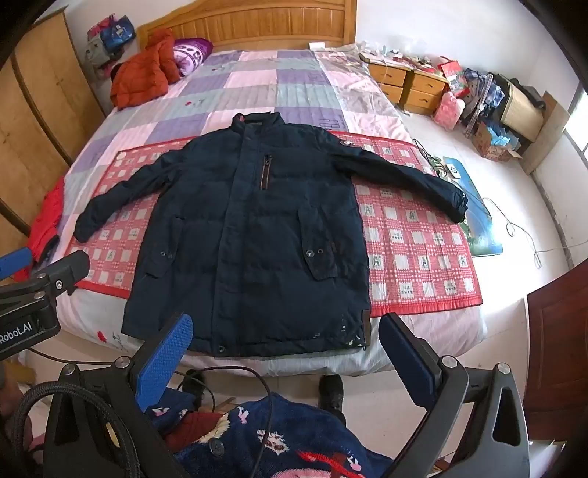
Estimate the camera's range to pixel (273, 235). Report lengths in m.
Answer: Around 0.533 metres
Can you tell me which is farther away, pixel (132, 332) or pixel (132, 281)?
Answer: Pixel (132, 281)
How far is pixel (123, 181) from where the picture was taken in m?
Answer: Around 0.645 metres
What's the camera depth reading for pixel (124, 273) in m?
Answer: Around 0.530 metres
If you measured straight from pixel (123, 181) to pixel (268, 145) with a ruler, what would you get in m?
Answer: Around 0.557 metres
